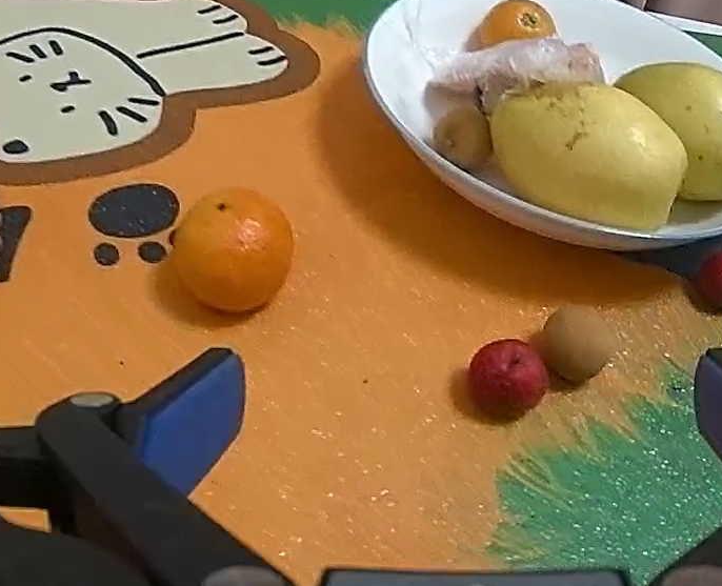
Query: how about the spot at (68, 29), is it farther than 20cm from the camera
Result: Yes.
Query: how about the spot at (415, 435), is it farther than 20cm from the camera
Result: Yes.
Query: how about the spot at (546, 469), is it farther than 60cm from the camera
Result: No.
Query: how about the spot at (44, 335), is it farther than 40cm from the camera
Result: No.
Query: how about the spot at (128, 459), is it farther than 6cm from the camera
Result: Yes.
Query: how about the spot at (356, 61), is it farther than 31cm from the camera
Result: Yes.
